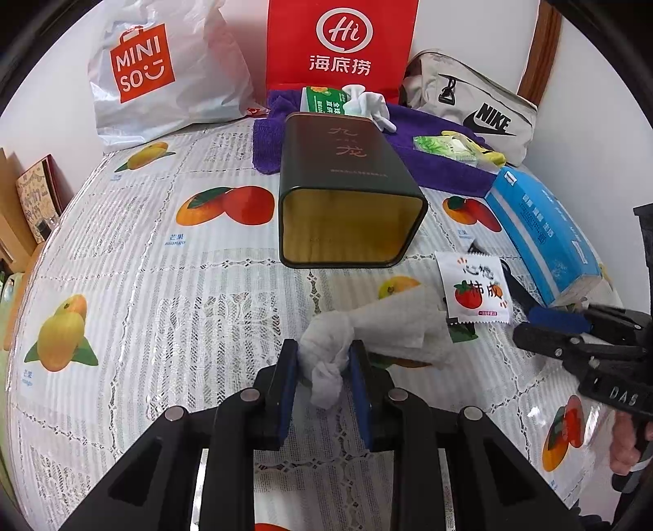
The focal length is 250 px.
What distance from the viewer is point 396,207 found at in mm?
124

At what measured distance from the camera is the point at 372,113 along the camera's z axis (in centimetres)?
27.2

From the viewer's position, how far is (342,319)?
12.1cm

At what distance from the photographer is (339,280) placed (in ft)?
0.517

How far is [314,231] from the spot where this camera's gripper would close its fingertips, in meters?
0.063

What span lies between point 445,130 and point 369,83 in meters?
0.156

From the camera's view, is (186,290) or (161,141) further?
(161,141)

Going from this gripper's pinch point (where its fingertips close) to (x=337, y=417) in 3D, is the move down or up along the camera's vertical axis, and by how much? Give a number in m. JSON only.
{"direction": "down", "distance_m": 0.030}

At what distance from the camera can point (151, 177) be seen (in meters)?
0.204

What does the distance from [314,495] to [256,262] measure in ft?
0.453

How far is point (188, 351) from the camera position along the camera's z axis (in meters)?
0.118

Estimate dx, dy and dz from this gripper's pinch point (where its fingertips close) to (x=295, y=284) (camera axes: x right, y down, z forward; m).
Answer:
(-0.016, -0.034, 0.021)

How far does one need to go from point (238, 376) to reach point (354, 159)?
13.1cm

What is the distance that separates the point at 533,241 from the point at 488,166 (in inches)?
4.87

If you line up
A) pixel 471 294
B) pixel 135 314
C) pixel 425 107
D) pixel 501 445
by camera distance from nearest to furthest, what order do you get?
1. pixel 501 445
2. pixel 135 314
3. pixel 471 294
4. pixel 425 107

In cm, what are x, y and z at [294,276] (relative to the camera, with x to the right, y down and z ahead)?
(-1.8, -0.5, 15.5)

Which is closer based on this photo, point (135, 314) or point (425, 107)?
point (135, 314)

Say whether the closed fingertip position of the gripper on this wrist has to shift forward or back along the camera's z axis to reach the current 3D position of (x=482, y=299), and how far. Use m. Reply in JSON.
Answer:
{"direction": "forward", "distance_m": 0.023}

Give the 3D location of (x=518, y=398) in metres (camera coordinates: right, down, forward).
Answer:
(0.133, 0.078, 0.118)

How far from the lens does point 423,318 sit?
0.414 feet

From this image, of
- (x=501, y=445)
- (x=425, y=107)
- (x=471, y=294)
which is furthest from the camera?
(x=425, y=107)

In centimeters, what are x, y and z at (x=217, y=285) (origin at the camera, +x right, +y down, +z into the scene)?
(-6.5, 0.1, 14.4)

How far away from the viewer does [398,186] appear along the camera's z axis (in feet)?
0.391

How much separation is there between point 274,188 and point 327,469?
207 millimetres

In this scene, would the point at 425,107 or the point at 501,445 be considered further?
the point at 425,107

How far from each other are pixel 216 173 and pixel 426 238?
0.202m

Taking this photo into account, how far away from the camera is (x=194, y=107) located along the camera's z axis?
23.7cm
